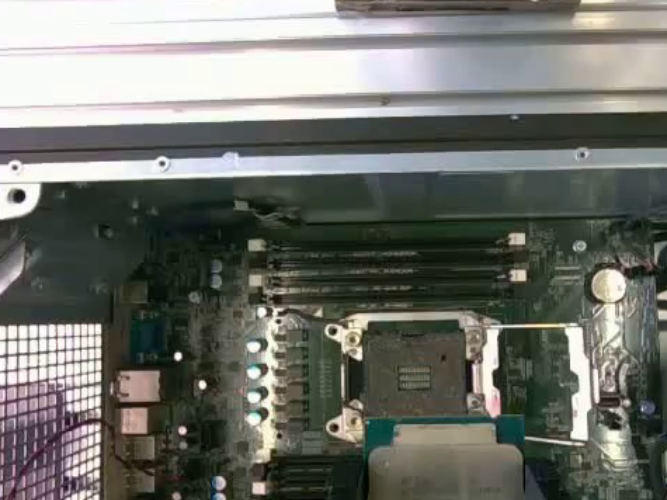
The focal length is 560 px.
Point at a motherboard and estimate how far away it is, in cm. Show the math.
Location: (274, 336)
Endpoints: (114, 380), (657, 378)
Size in pixels = √((657 - 114)² + (380 - 378)²) = 543 px
Real size ≈ 30.3 cm
Depth = focal length · real size / size in pixels = 560 · 30.3 / 543 = 31.2 cm
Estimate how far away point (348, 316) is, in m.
0.326
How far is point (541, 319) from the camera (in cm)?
32.5
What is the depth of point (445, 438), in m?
0.161
